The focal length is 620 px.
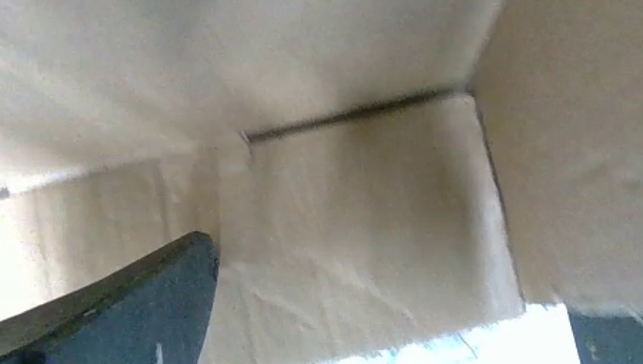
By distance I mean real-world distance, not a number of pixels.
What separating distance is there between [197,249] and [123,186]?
0.135ft

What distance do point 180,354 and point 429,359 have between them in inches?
2.70

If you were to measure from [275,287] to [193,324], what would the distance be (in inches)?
1.28

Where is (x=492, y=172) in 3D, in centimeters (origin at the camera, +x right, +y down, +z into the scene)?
(4.5, -0.3, 16.0)

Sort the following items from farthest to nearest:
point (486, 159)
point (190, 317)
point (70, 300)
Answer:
point (486, 159) → point (190, 317) → point (70, 300)

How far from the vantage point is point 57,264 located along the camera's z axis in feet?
0.563

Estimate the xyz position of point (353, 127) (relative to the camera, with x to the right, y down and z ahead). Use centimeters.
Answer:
(0.9, -1.4, 16.4)

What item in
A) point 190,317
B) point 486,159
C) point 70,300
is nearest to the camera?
point 70,300

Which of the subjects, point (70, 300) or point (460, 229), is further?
point (460, 229)

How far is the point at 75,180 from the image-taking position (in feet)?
0.561

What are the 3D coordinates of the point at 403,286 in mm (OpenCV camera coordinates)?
(22, 28, 164)

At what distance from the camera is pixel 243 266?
16.7cm

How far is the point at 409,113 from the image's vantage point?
0.533 ft

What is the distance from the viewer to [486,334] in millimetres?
164

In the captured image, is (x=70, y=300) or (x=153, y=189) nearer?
(x=70, y=300)

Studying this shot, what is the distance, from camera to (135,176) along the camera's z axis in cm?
17.0

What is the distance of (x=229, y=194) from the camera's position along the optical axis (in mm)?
168

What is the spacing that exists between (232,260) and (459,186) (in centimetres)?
6.3

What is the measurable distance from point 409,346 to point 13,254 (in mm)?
108

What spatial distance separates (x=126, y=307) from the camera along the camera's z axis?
10.5 cm

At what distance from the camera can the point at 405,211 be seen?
0.163 metres

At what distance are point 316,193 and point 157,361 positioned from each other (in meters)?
0.063

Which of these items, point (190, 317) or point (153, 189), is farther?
point (153, 189)
